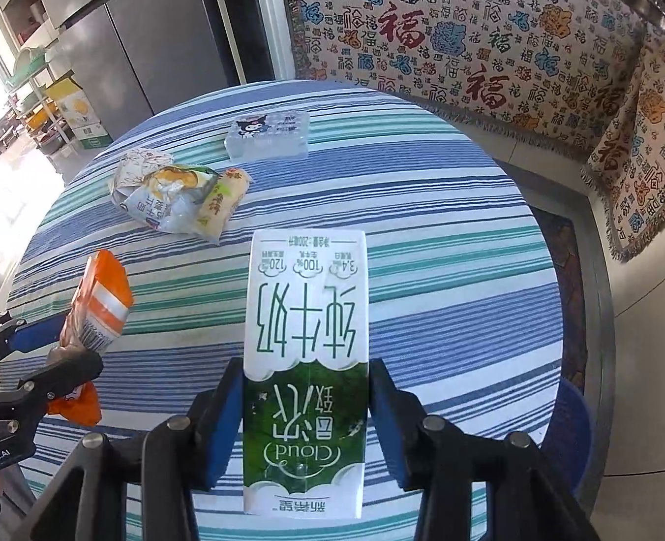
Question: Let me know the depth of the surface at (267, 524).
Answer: About 14.0 cm.

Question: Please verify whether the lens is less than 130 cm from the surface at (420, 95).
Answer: Yes.

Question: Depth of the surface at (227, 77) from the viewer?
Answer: About 73.9 cm.

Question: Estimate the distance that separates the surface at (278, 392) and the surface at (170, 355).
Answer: About 14.2 cm.

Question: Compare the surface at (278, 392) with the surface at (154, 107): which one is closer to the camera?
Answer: The surface at (278, 392).

